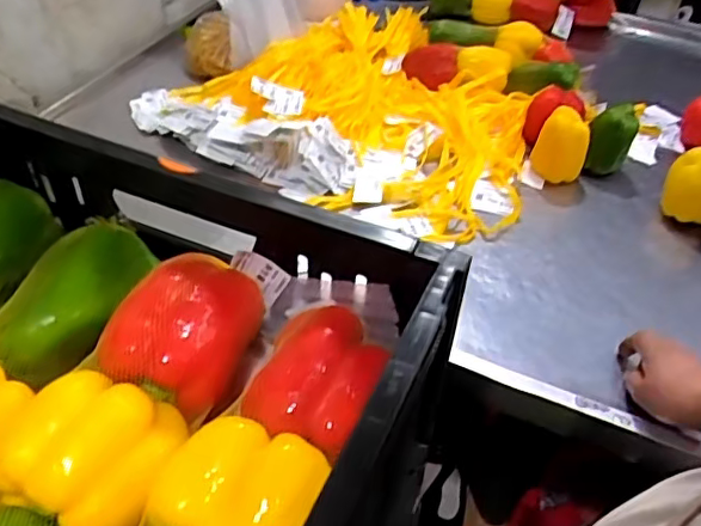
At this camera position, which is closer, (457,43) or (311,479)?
(311,479)

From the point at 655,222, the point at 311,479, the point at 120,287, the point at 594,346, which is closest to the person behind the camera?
the point at 311,479

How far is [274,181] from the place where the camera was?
3.208ft

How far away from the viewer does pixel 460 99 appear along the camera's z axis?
1.07 metres

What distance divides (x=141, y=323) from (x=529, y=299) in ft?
1.82

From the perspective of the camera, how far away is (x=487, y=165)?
0.98 m

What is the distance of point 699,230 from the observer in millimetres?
914

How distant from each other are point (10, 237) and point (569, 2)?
1150 mm

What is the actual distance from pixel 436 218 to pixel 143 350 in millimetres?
593

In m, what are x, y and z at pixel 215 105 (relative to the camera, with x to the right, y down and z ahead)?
(-0.203, -0.236, 1.004)

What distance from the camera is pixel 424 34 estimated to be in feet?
3.92

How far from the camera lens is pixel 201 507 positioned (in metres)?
0.33

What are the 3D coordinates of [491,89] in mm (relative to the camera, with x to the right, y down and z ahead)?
(228, -282, 1084)

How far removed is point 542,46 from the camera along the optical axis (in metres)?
1.14

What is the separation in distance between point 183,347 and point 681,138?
3.084ft

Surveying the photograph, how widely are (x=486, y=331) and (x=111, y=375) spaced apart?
1.634ft

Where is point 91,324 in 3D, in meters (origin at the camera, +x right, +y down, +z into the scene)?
(-0.164, 0.039, 0.424)

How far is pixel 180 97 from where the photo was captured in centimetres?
108.1

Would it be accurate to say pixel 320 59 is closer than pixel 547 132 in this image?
No

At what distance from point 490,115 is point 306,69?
12.29 inches

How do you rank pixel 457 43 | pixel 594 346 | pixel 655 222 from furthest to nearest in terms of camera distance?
1. pixel 457 43
2. pixel 655 222
3. pixel 594 346

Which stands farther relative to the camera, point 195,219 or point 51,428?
point 195,219

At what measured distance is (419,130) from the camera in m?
1.03
